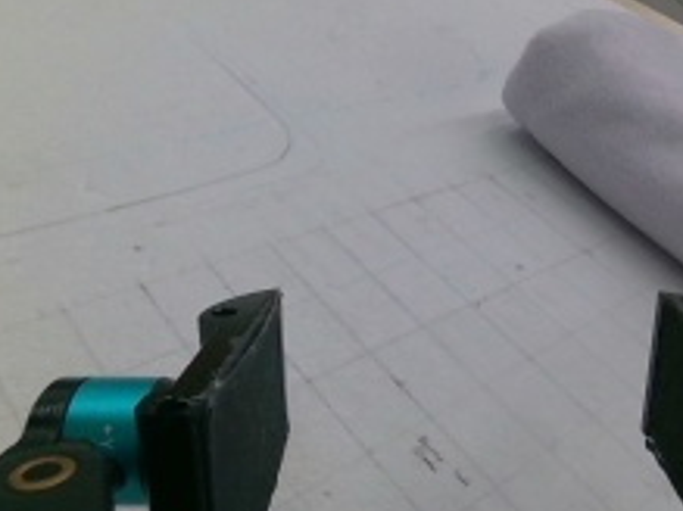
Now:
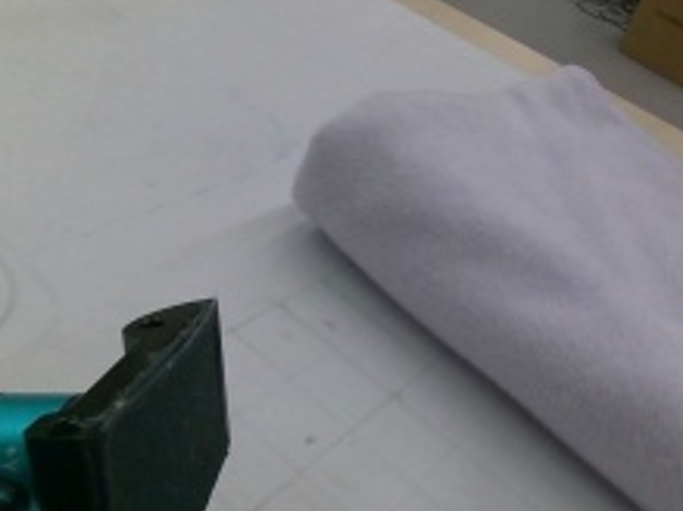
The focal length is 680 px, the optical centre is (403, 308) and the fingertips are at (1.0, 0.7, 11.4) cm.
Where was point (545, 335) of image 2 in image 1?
out of view
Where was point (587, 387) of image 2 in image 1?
out of view
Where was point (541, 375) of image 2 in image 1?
out of view
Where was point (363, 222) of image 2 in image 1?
[568, 111]
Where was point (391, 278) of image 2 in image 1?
[587, 160]
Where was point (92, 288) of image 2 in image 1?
[345, 143]
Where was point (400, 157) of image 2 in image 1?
[606, 58]
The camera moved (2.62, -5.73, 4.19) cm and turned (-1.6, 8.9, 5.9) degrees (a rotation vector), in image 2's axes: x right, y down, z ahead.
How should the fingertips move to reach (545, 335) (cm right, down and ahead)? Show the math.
Same point in image 1: out of view, so can't triangulate
Estimated depth ≈ 19.0 cm
Right of the camera = (x - centre x) × depth / focal length = (545 - 403) × 19.0 / 680 = 4.0 cm
Down from the camera = (y - centre y) × depth / focal length = (335 - 308) × 19.0 / 680 = 0.8 cm
From the fingertips = (right, down, depth) - fingertips = (4.0, 0.8, 19.0) - (1.0, 0.7, 11.4) = (3.0, 0.1, 7.6) cm
Between the fingers? no
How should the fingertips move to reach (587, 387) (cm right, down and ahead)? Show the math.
Same point in image 1: out of view, so can't triangulate
Estimated depth ≈ 18.4 cm
Right of the camera = (x - centre x) × depth / focal length = (587 - 403) × 18.4 / 680 = 5.0 cm
Down from the camera = (y - centre y) × depth / focal length = (387 - 308) × 18.4 / 680 = 2.1 cm
From the fingertips = (right, down, depth) - fingertips = (5.0, 2.1, 18.4) - (1.0, 0.7, 11.4) = (4.0, 1.4, 7.0) cm
Between the fingers? no
